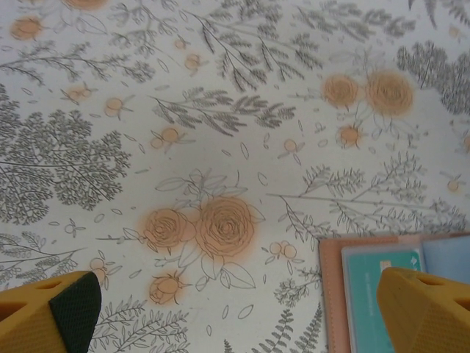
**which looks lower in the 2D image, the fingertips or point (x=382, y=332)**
Point (x=382, y=332) is lower in the 2D image.

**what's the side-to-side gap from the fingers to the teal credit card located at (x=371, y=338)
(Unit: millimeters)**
90 mm to the right or so.

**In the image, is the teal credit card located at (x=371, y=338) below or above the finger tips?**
The teal credit card located at (x=371, y=338) appears below the finger tips in the image.

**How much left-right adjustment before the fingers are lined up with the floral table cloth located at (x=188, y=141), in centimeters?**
3.5 cm to the left, more or less.

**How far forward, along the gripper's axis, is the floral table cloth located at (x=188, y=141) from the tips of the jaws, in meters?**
Something like 0.134 m.

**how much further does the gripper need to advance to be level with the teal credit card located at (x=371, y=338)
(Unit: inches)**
Something like 2.3 in.

